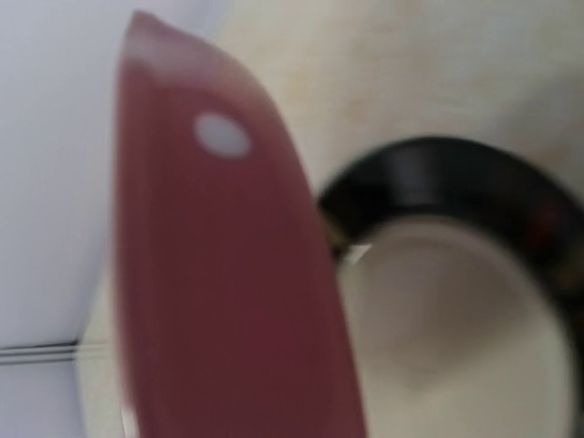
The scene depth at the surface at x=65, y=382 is 98.0 cm.
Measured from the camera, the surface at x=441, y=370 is 19.8 cm away.
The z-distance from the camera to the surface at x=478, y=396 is 18.1 cm.
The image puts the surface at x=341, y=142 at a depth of 29.5 cm.
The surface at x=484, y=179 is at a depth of 17.4 cm.
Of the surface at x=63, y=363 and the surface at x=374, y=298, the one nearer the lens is the surface at x=374, y=298.
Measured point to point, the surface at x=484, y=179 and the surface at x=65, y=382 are 107.2 cm apart.
